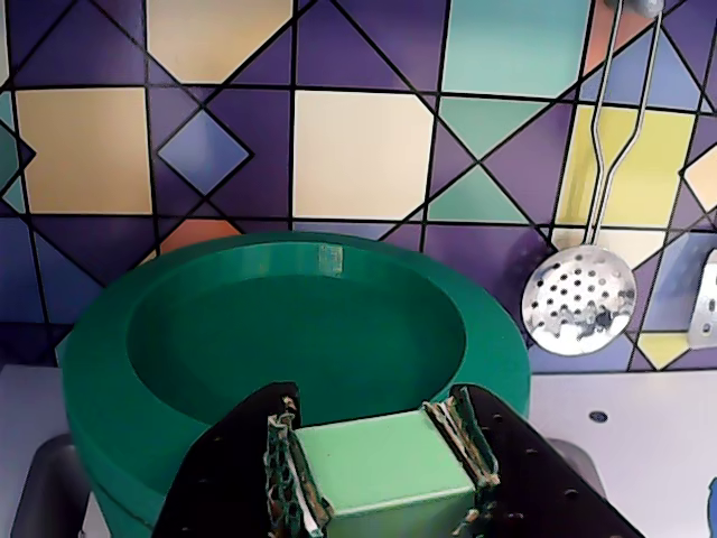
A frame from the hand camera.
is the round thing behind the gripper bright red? no, it's dark green
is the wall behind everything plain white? no, it's covered in a colorful geometric tile pattern.
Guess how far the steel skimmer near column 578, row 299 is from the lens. around 326 mm
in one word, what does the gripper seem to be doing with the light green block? holding
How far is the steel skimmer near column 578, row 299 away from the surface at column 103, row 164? around 213 mm
